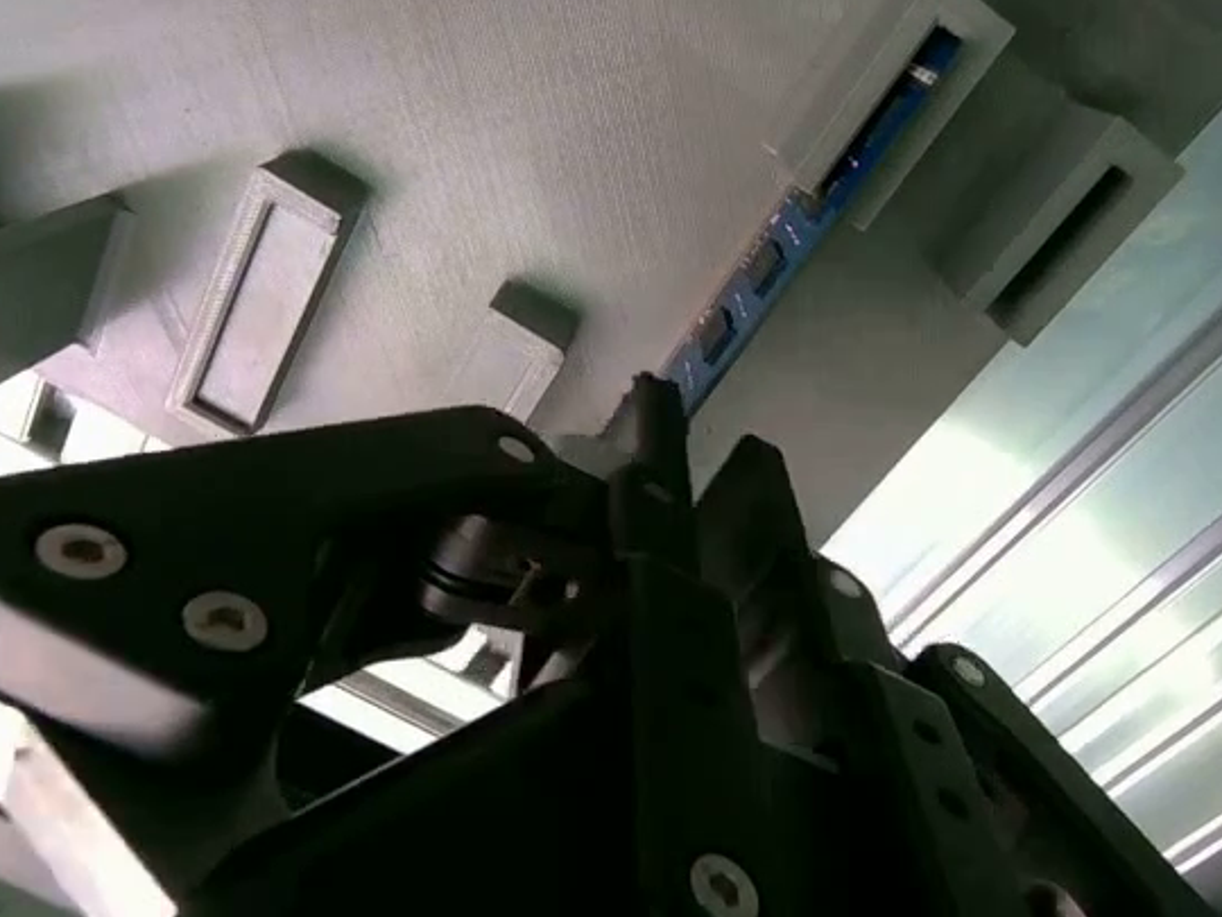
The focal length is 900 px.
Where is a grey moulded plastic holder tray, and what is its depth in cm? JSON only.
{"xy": [302, 202], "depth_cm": 16.0}
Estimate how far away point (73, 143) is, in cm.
16.9
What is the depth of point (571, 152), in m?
0.163
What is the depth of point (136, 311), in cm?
18.5
